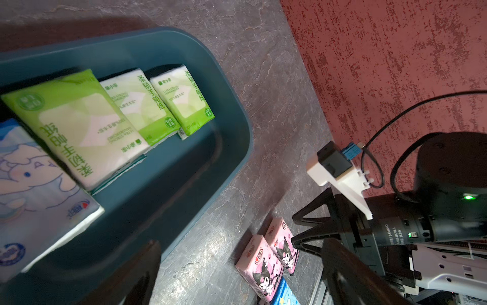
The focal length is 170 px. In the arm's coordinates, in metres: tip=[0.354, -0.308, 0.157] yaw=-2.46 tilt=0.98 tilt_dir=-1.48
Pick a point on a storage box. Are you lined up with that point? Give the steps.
Storage box: at (210, 66)
Spot straight below the gripper: (185, 232)
Gap right in the image ≈ 0.018 m
Gap up in the image ≈ 0.181 m
Image right, in the arm's axes = (cos(yaw), sin(yaw)) = (cos(-2.46), sin(-2.46)) = (-0.777, -0.630)
Image up, in the arm's axes = (-sin(yaw), cos(yaw)) = (0.630, -0.777)
Move = gap right * image right + gap up * image up = 0.018 * (-0.777, -0.630) + 0.181 * (0.630, -0.777) = (0.100, -0.152) m
Goal = tip + move = (0.354, -0.308) + (0.100, -0.152) = (0.454, -0.460) m
Distance to move = sqrt(0.100^2 + (-0.152)^2) = 0.182 m
Lined up (within 0.02 m)? 0.182 >= 0.02, so no
